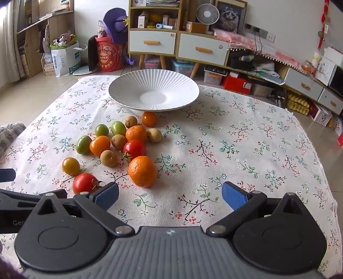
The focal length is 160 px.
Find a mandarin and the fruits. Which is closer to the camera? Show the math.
Mandarin: pixel (142, 171), depth ~ 19.1 cm
Fruits: pixel (135, 148), depth ~ 22.1 cm
Comparison: 19.1 < 22.1
Closer to the camera: mandarin
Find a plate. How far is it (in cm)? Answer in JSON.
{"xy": [154, 94], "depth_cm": 36.5}
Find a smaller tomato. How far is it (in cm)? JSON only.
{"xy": [71, 166], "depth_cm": 20.1}
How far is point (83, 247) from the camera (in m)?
0.040
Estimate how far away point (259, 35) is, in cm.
92.8
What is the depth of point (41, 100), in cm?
91.1
